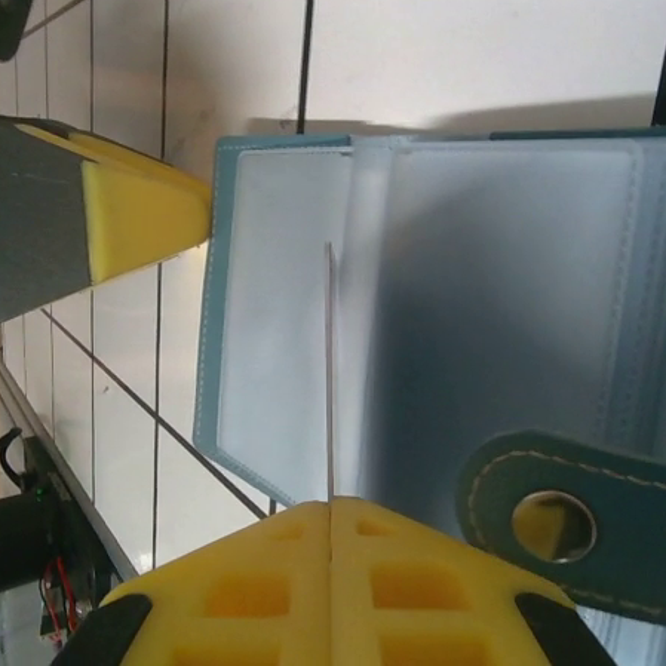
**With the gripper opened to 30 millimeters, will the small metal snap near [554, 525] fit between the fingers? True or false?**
true

